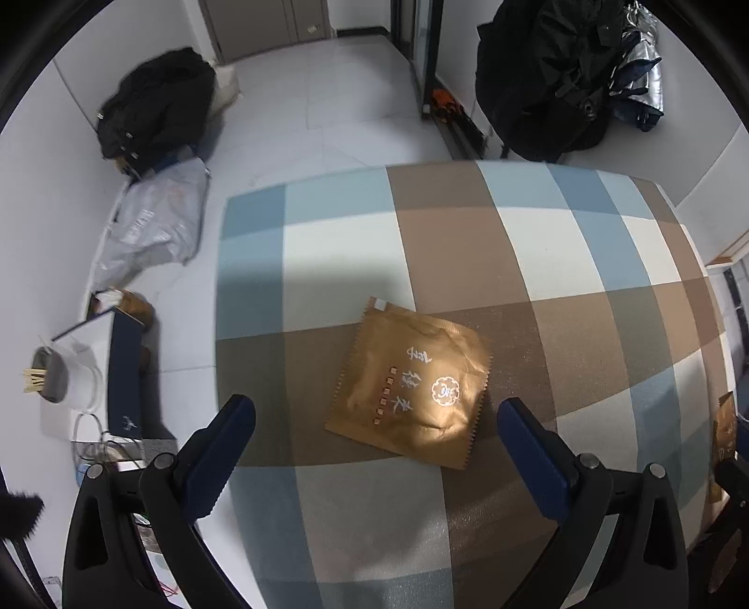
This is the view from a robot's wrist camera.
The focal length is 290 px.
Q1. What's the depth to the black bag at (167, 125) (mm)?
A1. Close to 535 mm.

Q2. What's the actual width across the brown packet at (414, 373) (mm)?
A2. Something like 63 mm.

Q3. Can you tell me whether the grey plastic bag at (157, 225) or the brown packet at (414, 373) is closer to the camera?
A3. The brown packet.

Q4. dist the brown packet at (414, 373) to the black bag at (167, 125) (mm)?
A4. Roughly 951 mm.

